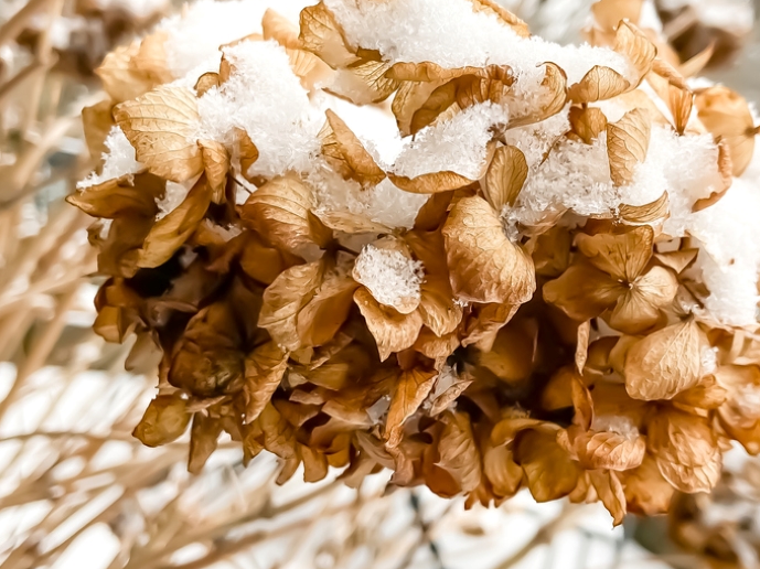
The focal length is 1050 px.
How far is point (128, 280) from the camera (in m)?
0.214
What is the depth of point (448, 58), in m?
0.194
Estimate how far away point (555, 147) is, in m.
0.202
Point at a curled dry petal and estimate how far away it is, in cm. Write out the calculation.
Location: (485, 257)
Endpoints: (453, 205), (515, 303)
Size in the image = √((515 − 453)² + (303 − 205)²) = 116 px
Real size ≈ 2.1 cm
Distance = focal length × real size / size in the image = 1050 × 2.1 / 116 = 19.0 cm
